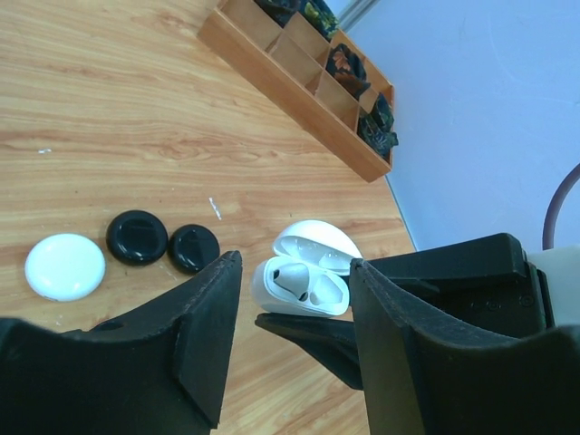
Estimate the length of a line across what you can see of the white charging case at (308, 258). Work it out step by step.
True span ≈ 4.5 cm
Edges: (294, 313), (318, 221)
Apparent span = sqrt((318 - 294)^2 + (313 - 221)^2) = 95 px
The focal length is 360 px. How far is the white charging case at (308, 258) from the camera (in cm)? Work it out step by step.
Depth = focal length * true span / apparent span = 360 * 4.5 / 95 = 17.1 cm
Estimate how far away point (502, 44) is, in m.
0.588
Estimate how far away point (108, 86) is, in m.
0.347
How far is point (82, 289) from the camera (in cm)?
24.9
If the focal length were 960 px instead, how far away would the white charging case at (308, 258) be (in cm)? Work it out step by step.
Depth = focal length * true span / apparent span = 960 * 4.5 / 95 = 45.5 cm
